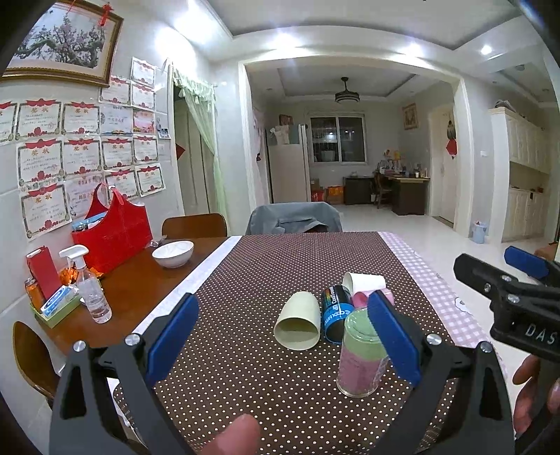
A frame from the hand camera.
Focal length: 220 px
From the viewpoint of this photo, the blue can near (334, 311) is 35 centimeters away.
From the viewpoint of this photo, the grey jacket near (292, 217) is 117 centimeters away.
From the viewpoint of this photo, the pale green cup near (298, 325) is 38 centimeters away.
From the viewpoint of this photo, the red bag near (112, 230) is 72 centimeters away.
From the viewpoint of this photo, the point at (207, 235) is 113 centimeters away.
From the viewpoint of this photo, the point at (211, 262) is 72 centimeters away.
